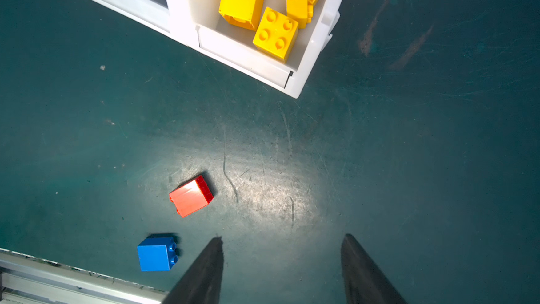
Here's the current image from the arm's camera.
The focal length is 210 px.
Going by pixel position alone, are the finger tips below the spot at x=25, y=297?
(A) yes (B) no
B

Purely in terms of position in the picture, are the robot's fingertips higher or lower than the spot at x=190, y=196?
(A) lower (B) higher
A

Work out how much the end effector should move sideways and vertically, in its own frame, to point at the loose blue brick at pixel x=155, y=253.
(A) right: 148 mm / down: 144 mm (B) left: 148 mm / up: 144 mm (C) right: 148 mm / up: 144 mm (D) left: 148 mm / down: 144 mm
D

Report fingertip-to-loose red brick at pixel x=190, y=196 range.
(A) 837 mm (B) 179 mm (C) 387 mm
B

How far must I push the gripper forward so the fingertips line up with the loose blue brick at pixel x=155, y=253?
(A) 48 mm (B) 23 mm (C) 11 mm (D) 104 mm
D

